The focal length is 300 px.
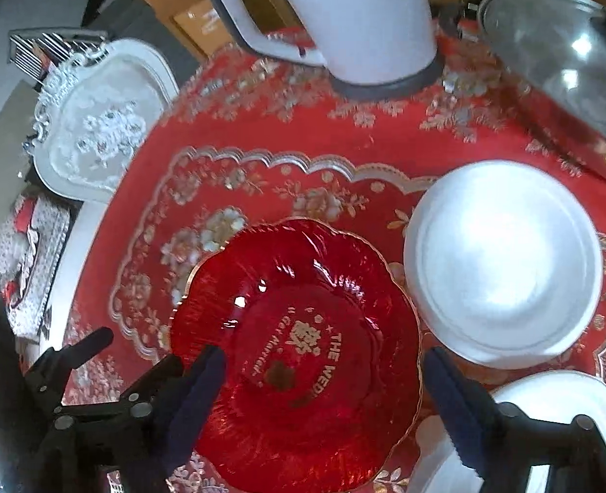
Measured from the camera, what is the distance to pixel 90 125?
630 mm

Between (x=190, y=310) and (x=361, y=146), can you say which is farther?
(x=361, y=146)

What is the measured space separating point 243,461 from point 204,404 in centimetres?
14.0

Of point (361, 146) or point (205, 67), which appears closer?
point (361, 146)

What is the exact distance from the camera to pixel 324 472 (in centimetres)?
15.7

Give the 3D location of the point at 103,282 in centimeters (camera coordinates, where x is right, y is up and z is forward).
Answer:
(-32.8, -5.2, 41.1)

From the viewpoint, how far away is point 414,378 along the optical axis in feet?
0.49

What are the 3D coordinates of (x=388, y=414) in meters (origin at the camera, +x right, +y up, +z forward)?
(0.053, -0.106, 0.163)

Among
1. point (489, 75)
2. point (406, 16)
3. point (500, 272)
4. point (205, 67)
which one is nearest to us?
point (500, 272)

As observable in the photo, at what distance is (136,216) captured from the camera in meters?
0.42

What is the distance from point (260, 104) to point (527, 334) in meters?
0.39

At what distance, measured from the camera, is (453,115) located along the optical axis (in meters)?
0.24

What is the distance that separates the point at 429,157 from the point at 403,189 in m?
0.04

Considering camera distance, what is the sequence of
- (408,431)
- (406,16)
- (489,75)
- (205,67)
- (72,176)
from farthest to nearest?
(72,176) → (205,67) → (489,75) → (406,16) → (408,431)

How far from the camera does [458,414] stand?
0.07m

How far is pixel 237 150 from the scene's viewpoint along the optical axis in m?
0.35

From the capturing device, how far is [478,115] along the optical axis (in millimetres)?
231

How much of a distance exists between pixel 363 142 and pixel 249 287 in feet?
0.56

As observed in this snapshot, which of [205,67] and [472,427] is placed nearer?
[472,427]

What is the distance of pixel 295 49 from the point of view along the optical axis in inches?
10.47

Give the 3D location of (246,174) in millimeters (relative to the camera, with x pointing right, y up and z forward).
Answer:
(-63, 81, 329)

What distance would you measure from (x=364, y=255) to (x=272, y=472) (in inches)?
6.56

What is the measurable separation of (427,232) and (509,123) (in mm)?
160
